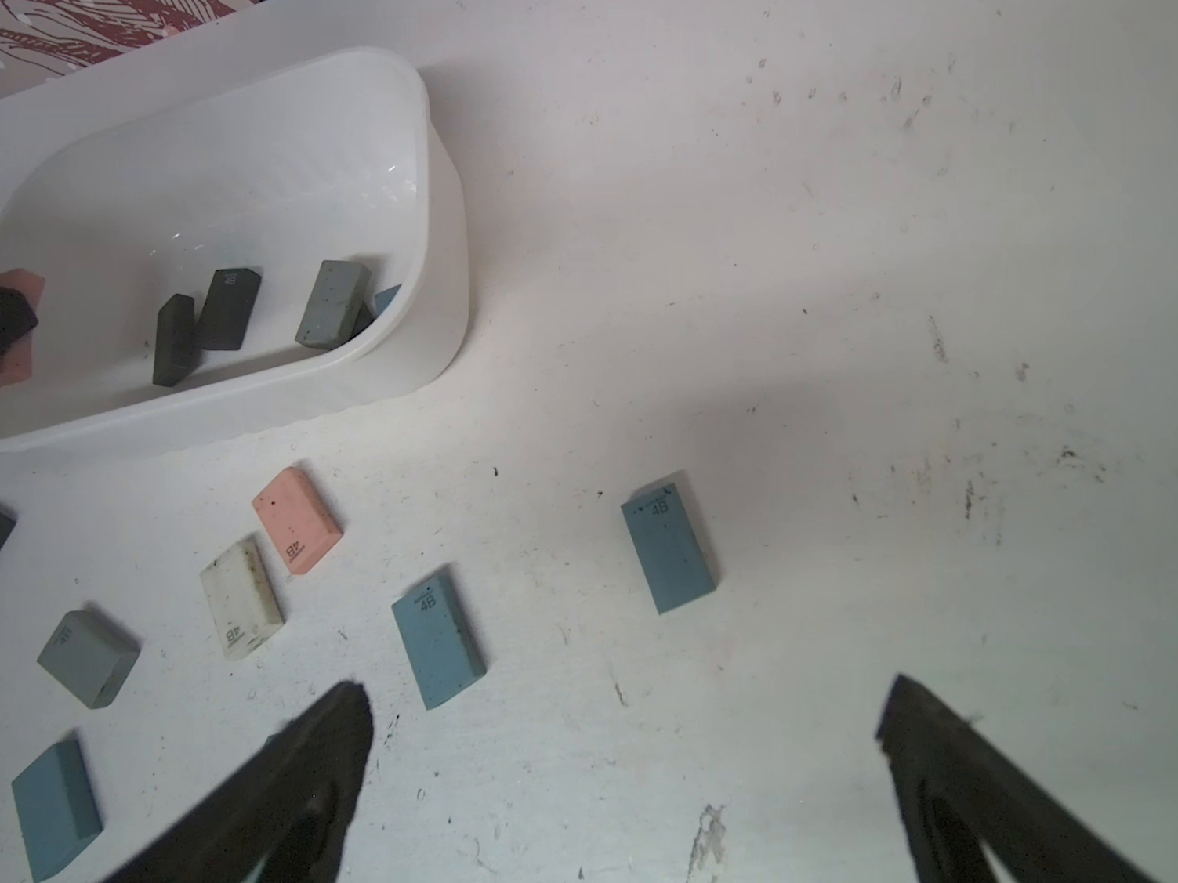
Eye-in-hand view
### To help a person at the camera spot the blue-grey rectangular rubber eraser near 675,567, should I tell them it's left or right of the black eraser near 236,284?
right

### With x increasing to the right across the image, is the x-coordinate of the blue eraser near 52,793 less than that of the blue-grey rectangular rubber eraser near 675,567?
yes

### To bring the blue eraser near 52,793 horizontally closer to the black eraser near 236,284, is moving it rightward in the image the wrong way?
no

